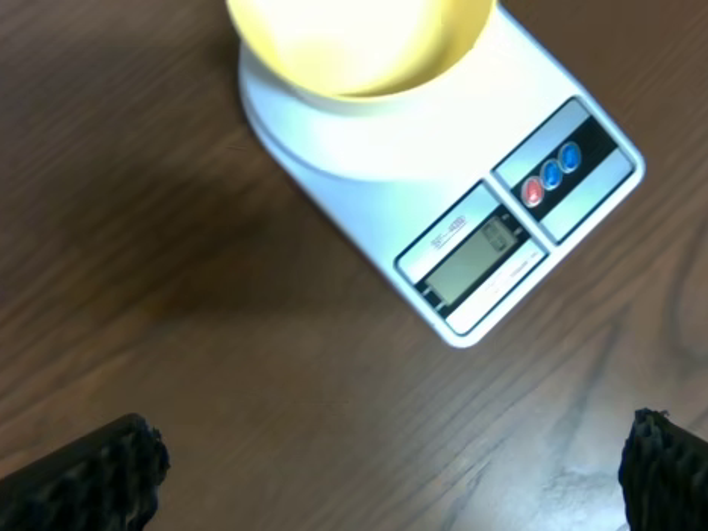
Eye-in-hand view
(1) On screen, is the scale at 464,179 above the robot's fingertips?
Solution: yes
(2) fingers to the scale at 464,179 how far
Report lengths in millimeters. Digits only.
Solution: 193
